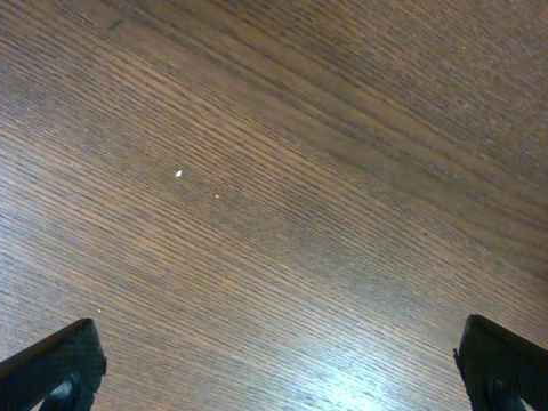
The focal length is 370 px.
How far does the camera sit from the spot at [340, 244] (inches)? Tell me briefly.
Along the camera's viewing axis, the spot at [340, 244] is 6.5 in out.
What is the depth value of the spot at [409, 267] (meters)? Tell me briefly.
The distance between the lens and the spot at [409, 267] is 0.169 m.
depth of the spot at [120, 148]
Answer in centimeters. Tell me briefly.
The spot at [120, 148] appears at a camera distance of 14.9 cm.
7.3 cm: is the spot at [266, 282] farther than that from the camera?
Yes.
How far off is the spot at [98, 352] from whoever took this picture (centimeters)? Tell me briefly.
In this image, the depth of the spot at [98, 352] is roughly 9.6 cm.
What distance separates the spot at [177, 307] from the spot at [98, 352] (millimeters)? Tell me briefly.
The distance from the spot at [177, 307] to the spot at [98, 352] is 69 mm.
